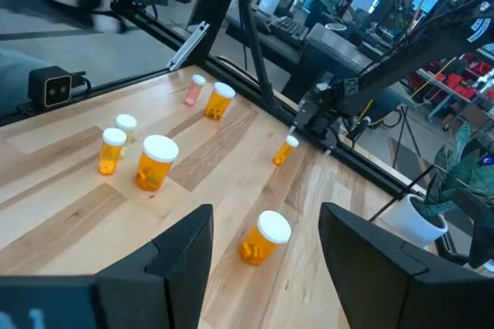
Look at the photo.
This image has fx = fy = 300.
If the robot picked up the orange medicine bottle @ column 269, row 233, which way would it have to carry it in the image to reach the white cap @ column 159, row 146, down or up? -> Up
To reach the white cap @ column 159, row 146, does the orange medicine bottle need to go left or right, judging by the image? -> Left
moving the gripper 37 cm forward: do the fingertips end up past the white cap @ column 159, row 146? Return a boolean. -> True
